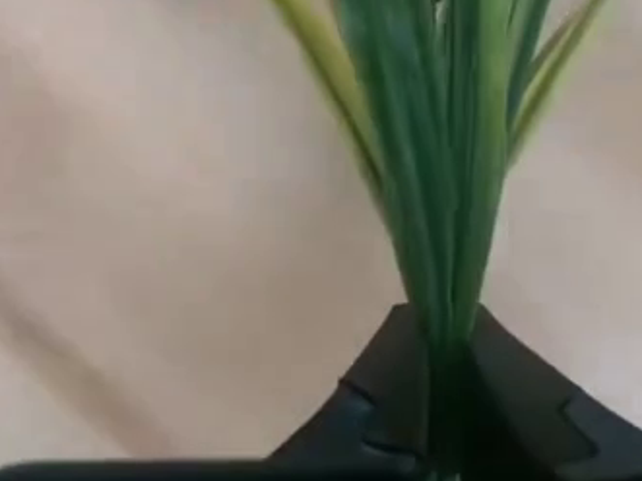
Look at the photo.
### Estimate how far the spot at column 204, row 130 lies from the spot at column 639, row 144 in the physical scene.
Around 12.4 cm.

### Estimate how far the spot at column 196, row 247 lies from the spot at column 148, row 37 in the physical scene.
Around 5.7 cm.

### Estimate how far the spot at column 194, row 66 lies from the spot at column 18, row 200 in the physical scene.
Around 5.7 cm.

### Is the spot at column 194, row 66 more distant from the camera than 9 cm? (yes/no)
yes

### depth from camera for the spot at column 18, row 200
Estimated at 16.8 cm.

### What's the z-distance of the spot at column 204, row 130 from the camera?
I'd say 16.9 cm.

